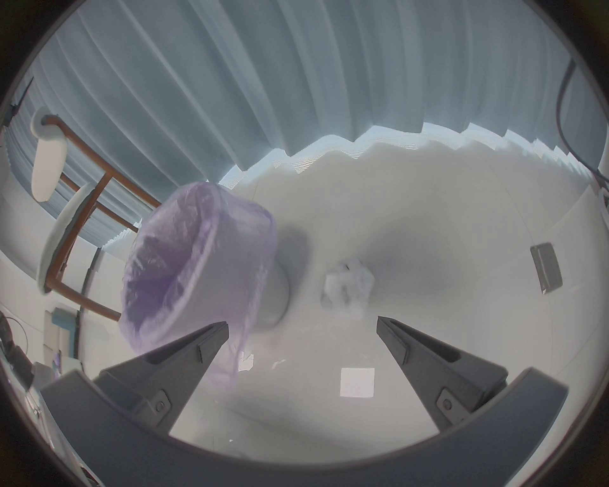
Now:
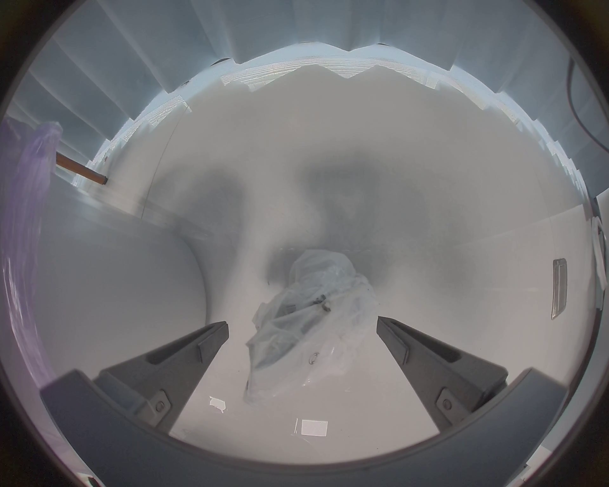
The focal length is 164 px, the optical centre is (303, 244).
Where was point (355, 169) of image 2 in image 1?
[360, 220]
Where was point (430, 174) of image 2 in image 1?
[402, 215]
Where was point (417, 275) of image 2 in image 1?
[396, 266]
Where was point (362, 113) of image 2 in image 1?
[363, 187]
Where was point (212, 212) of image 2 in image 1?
[288, 245]
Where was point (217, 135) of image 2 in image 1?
[285, 204]
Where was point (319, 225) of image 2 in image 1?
[344, 248]
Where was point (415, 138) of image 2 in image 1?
[394, 196]
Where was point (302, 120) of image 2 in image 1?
[332, 196]
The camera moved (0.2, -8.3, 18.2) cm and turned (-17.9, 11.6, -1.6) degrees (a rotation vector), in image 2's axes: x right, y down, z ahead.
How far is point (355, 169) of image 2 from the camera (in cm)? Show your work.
In image 1: (360, 220)
Lens distortion: small
Without the rotation = (360, 220) rotated by (17.9, -11.6, 1.6) degrees = (330, 167)
Disparity in x = 330 - 355 = -25 px
Pixels from centre = 330 - 303 = 27 px
Depth = (focal length × move right - pixels from centre × move ahead) / disparity = (164 × 0.2 - 27 × 18.2) / (-25) = (32.8 - 491.4) / (-25) = -458.6 / (-25) = 18.3 cm
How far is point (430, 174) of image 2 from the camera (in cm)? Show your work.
In image 1: (402, 215)
Lens distortion: too large to triangulate
Depth ≈ 16.5 cm
